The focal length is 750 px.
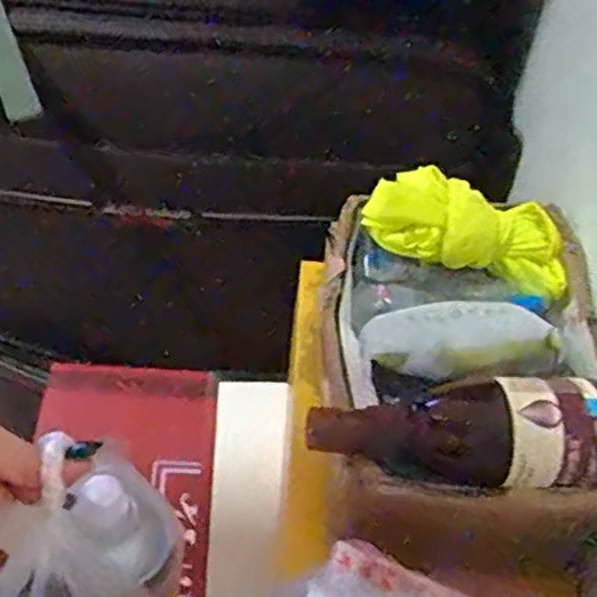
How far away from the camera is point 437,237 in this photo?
0.396 meters

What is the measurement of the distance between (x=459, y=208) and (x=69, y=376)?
13.42 inches

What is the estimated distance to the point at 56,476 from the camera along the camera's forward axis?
0.976 feet

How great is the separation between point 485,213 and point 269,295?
198 millimetres

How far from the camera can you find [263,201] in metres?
0.526

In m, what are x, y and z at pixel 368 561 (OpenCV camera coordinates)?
(0.029, 0.108, 0.311)

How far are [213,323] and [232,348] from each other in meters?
0.024

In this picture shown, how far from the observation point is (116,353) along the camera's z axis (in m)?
0.602

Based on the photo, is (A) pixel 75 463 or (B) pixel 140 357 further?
(B) pixel 140 357

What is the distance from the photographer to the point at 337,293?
38.3 cm

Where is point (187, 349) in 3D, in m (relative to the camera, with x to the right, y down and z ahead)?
(-0.088, 0.040, 0.589)

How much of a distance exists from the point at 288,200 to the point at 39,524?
29.0cm

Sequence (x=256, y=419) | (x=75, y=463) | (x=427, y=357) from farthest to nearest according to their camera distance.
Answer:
(x=256, y=419) > (x=427, y=357) > (x=75, y=463)

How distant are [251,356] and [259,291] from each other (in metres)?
0.054

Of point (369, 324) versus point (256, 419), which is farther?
point (256, 419)

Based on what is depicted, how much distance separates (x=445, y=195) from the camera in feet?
1.283

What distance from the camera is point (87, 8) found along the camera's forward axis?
53.5 cm

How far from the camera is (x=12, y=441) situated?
0.305m

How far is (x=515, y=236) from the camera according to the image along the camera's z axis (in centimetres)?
40.4

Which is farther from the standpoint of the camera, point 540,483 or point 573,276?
point 573,276

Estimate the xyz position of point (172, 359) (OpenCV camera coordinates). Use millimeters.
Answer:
(-100, 48, 593)

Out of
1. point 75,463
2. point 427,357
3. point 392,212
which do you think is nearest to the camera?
point 75,463

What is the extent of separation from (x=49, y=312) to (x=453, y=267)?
0.343 meters
